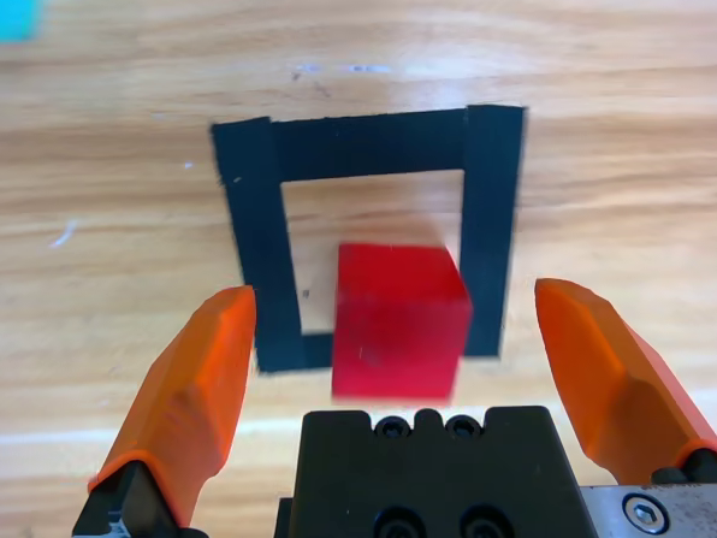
In terms of distance to the camera, between pixel column 93, row 337 and pixel column 351, row 278 the larger belongs to pixel column 93, row 337.
Between the short pale scratch at column 61, row 234 and pixel column 410, row 24, the more distant from the lens is the short pale scratch at column 61, row 234.
The short pale scratch at column 61, row 234 lies at a distance from pixel column 410, row 24 of about 13.8cm.
Of pixel column 160, row 509 and pixel column 30, row 206, the one with the larger depth is pixel column 30, row 206.
